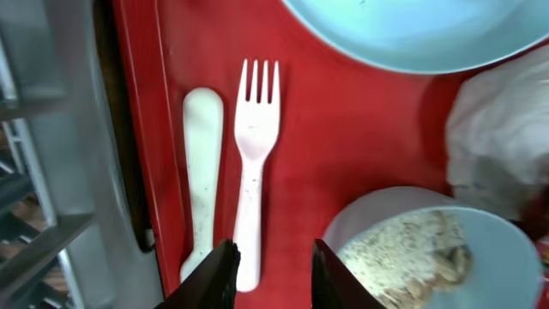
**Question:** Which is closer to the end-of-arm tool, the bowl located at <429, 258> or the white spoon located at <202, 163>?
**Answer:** The white spoon.

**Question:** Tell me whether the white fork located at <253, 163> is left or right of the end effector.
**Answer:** Left.

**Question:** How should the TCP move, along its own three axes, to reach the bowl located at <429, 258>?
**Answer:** Right: 10.2 centimetres, down: 6.8 centimetres, forward: 6.2 centimetres.

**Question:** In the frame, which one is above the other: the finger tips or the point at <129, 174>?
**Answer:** The point at <129, 174>.

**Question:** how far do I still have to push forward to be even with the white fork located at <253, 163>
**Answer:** 7.5 centimetres.

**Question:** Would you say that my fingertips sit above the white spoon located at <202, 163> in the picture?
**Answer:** No.

